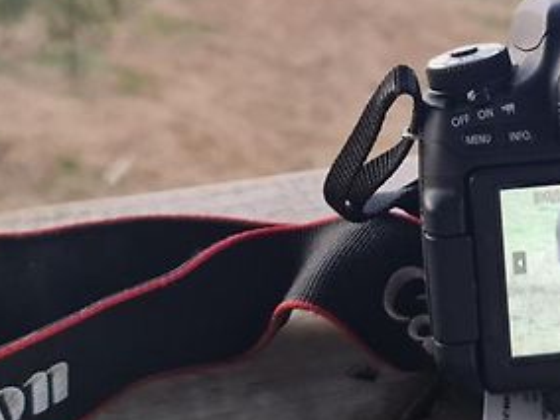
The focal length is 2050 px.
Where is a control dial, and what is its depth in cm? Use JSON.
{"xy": [470, 70], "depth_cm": 50.1}
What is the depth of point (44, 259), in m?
0.598
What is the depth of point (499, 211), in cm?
49.7
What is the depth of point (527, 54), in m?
0.517
